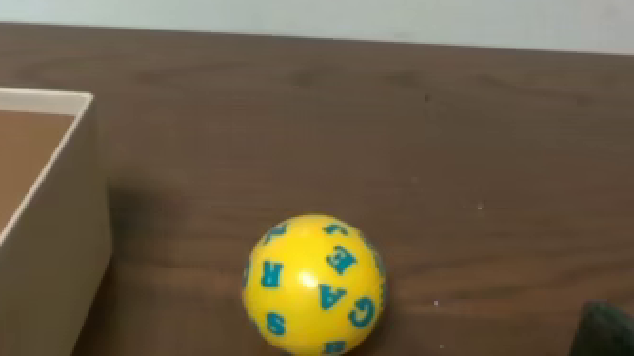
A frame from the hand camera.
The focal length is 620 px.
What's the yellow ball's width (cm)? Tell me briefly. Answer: About 6.2 cm across.
